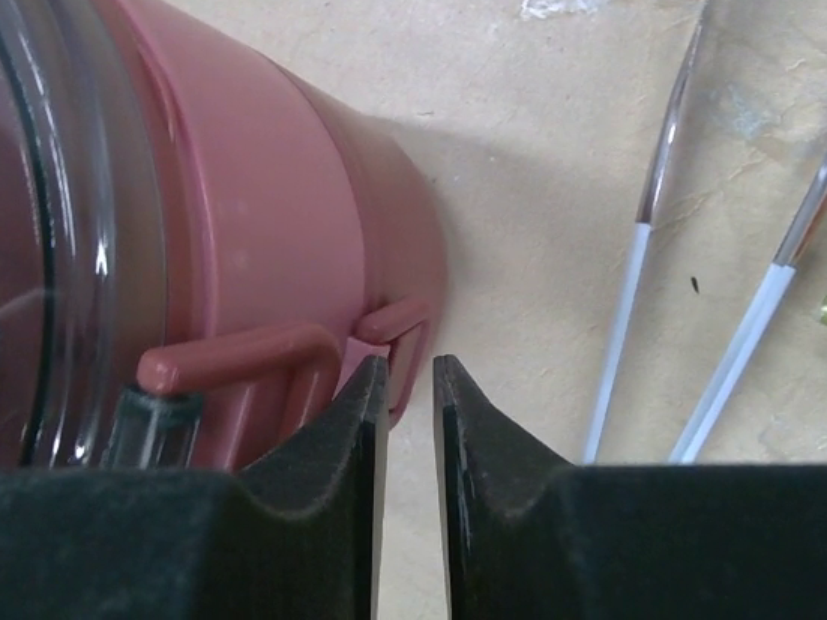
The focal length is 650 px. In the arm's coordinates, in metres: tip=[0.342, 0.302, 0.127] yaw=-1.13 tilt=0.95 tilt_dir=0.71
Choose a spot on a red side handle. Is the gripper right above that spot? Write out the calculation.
Red side handle: pixel (393, 328)
Going straight down, the gripper lands at: (509, 360)
Gap right in the picture ≈ -0.012 m
Gap up in the picture ≈ 0.012 m
Picture right, in the arm's axes = (cos(yaw), sin(yaw)) = (cos(-1.13), sin(-1.13)) = (0.427, -0.904)
Picture up, in the arm's axes = (-sin(yaw), cos(yaw)) = (0.904, 0.427)
Move = gap right × picture right + gap up × picture up = -0.012 × (0.427, -0.904) + 0.012 × (0.904, 0.427) = (0.006, 0.016) m
Target = tip + move = (0.342, 0.302) + (0.006, 0.016) = (0.348, 0.318) m
Distance to move = √(0.006² + 0.016²) = 0.017 m
Lined up (within 0.02 m)? 0.017 < 0.02, so yes
